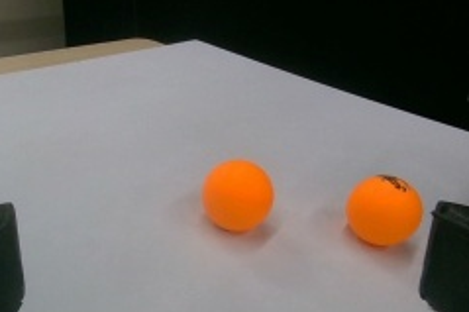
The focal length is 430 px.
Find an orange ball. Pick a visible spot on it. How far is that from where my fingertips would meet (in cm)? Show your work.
Where the fingertips would meet: pixel (213, 220), depth ~ 11.4 cm
Orange ball: pixel (238, 195), depth ~ 22.5 cm
Ahead = object depth - fingertip depth = 22.5 - 11.4 = 11.1 cm
Right of the fingertips ~ 2.3 cm
Down from the fingertips ~ -0.6 cm
Straight-line distance = sqrt(ahead**2 + right**2 + down**2) = sqrt(11.1**2 + 2.3**2 + (-0.6)**2) = 11.4 cm
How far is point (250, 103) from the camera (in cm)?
41.9
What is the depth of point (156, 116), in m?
0.362
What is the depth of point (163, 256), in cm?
22.1
